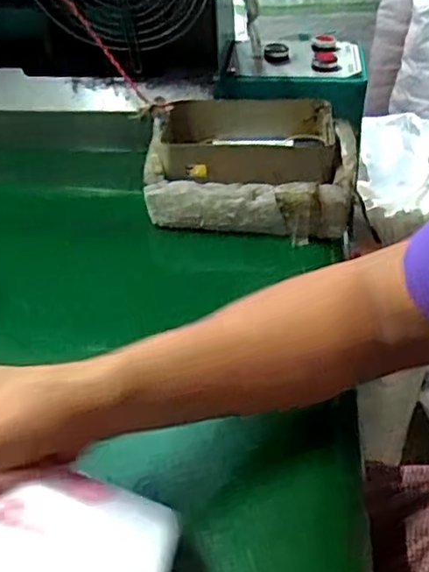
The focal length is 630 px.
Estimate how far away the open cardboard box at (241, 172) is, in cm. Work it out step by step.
Edge pixels: (143, 171), (356, 171)
True size: about 21.8 cm
Size in the image = 356 - 143 = 213 px
Distance from the camera = focal length * true size / size in the image = 630 * 21.8 / 213 = 64.5 cm
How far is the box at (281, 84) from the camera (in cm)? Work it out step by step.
Edge pixels: (229, 51), (366, 96)
True size: about 16.4 cm
Size in the image = sqrt((366 - 229)^2 + (96 - 51)^2) = 144 px
Distance from the camera = focal length * true size / size in the image = 630 * 16.4 / 144 = 71.8 cm
